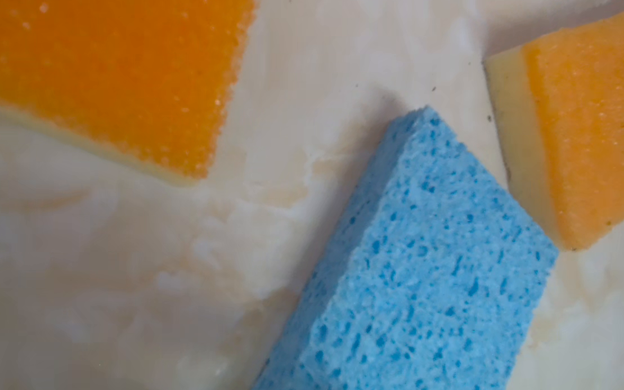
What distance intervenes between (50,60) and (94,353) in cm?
5.8

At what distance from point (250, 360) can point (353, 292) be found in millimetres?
33

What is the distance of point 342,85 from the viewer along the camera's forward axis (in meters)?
0.116

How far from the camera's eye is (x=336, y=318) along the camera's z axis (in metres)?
0.094

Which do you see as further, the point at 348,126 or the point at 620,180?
the point at 620,180

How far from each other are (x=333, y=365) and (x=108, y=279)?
0.057 metres

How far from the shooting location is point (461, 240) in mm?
116

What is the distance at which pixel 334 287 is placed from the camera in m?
0.095

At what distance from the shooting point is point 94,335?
0.258 feet

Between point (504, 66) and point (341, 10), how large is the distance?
65 mm

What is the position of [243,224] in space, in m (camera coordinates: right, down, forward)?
(-0.019, 0.008, 0.098)

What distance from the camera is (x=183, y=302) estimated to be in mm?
89

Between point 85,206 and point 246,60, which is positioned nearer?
point 85,206

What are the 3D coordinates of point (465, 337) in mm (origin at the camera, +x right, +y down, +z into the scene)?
(45, 40, 115)

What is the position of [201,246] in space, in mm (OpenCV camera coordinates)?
(-29, 12, 93)

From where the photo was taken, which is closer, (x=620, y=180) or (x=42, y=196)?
(x=42, y=196)

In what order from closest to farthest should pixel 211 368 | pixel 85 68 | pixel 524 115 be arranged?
pixel 85 68 → pixel 211 368 → pixel 524 115

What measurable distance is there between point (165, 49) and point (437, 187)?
79 mm

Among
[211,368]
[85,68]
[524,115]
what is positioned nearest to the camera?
[85,68]

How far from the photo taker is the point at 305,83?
11.0 centimetres

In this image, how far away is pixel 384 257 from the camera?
0.334 feet

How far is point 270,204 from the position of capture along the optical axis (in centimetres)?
10.3

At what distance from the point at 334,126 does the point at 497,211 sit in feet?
0.188
